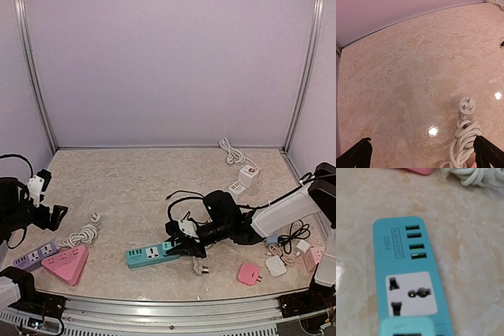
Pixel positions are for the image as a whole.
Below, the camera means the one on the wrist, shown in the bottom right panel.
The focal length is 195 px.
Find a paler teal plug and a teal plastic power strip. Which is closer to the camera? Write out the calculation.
Paler teal plug: pixel (405, 326), depth ~ 8.2 cm
Teal plastic power strip: pixel (411, 263), depth ~ 15.3 cm
Comparison: 8.2 < 15.3
Closer: paler teal plug
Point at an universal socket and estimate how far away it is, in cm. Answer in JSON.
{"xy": [411, 293], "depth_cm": 14.1}
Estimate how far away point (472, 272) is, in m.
0.192
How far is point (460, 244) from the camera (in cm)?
21.3
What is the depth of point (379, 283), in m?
0.142
